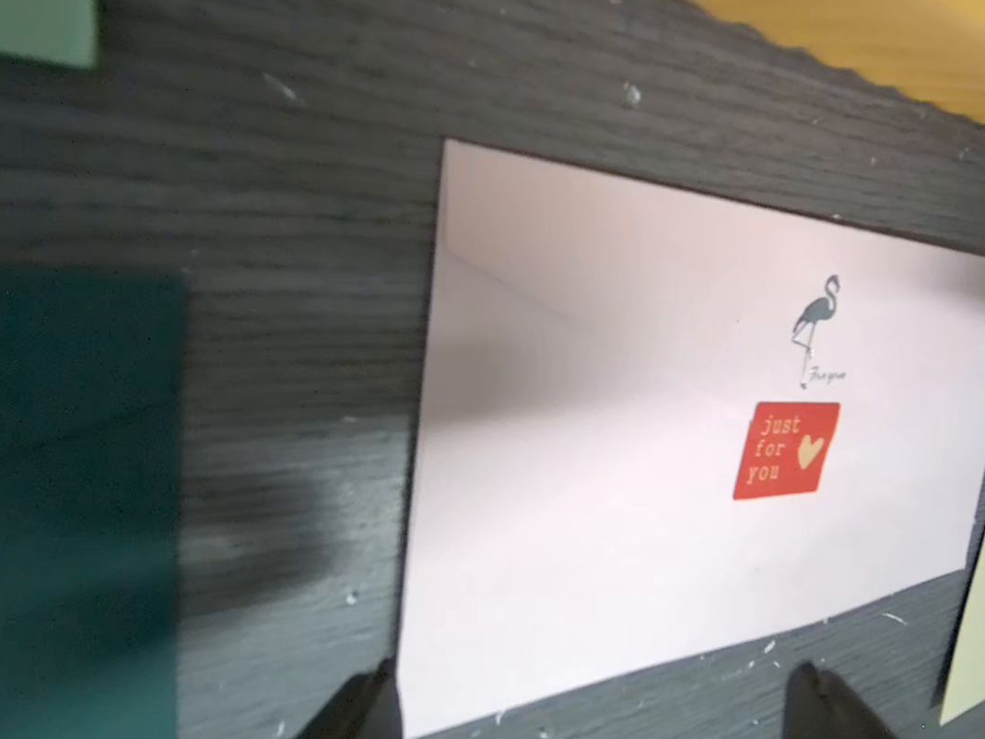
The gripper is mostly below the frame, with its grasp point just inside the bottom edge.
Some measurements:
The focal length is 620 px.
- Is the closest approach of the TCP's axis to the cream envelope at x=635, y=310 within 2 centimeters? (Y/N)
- N
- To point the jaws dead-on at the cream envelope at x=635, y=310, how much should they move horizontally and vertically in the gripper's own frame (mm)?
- 12 millimeters to the right; 39 millimeters up
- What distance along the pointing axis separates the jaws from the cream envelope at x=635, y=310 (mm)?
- 58 millimeters
